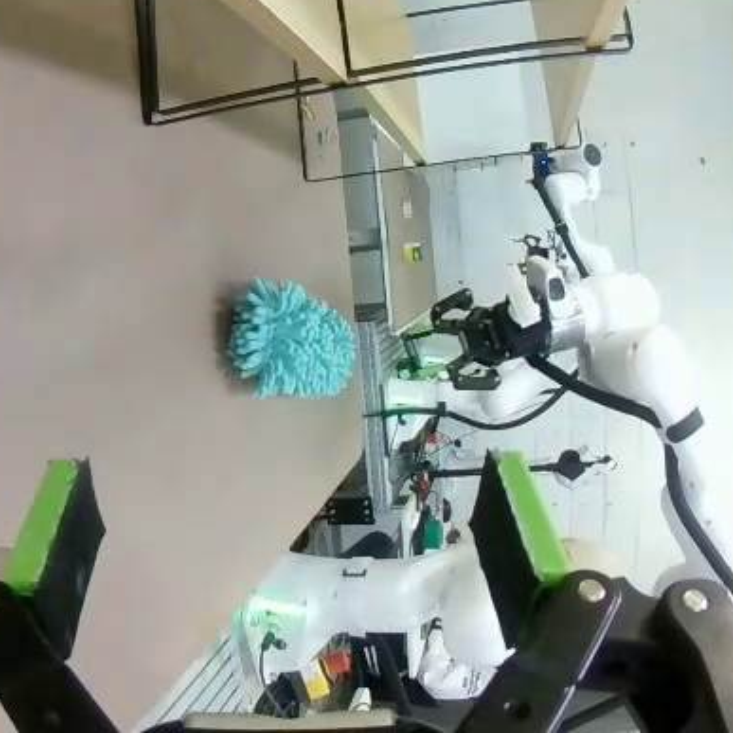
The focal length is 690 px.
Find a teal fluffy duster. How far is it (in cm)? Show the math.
Position in the image: (290, 343)
Edge pixels: (292, 283), (292, 394)
Size in pixels = 394 - 283 = 111 px
Real size ≈ 10.8 cm
Depth = focal length * real size / size in pixels = 690 * 10.8 / 111 = 67.1 cm
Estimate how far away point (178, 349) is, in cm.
53.3
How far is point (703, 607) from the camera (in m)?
0.085
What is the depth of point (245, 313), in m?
0.612
